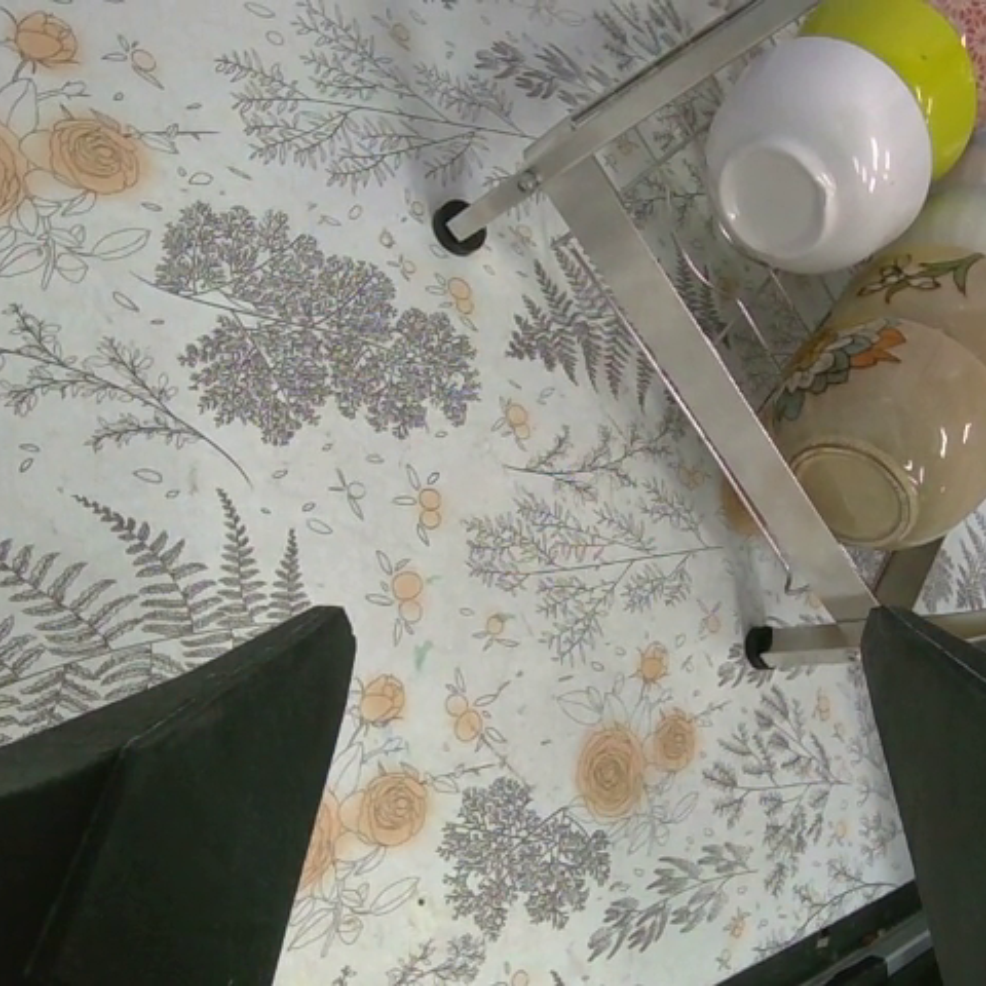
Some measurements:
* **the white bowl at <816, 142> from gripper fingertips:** 0.30 meters
